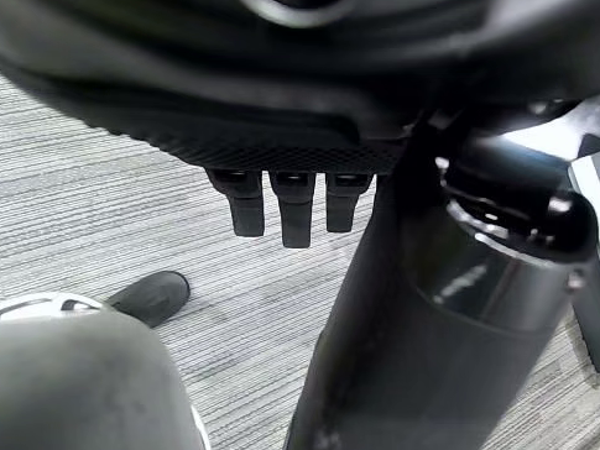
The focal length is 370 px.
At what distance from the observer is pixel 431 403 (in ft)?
0.211

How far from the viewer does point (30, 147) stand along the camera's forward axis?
55.9 cm

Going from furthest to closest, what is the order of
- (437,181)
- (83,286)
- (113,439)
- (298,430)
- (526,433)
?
1. (526,433)
2. (83,286)
3. (113,439)
4. (298,430)
5. (437,181)

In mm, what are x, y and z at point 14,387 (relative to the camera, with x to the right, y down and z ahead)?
(-83, 48, 116)

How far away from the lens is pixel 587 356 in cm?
78.3

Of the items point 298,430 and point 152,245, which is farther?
point 152,245

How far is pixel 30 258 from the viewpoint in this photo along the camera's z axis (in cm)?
53.9

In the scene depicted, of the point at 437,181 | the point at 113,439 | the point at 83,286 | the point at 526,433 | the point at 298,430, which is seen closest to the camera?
the point at 437,181

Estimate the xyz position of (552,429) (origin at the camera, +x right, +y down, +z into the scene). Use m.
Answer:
(0.533, 0.433, 0.733)

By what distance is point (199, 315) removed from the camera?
1.921ft

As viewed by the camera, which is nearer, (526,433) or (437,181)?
(437,181)

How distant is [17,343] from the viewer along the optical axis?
0.131 meters

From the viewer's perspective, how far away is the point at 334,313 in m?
0.079

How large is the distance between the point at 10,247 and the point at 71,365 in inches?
19.82

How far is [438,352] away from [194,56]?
0.058 meters

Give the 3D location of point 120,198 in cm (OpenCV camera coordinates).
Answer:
(-25.9, -3.7, 57.9)

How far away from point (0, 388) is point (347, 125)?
0.406ft

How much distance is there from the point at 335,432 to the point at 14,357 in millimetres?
108

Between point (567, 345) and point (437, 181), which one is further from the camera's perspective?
point (567, 345)

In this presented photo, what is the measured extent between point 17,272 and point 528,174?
62.9 centimetres

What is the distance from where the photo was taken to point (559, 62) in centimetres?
4.5

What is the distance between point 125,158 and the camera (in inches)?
23.17

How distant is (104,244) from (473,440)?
58.5cm
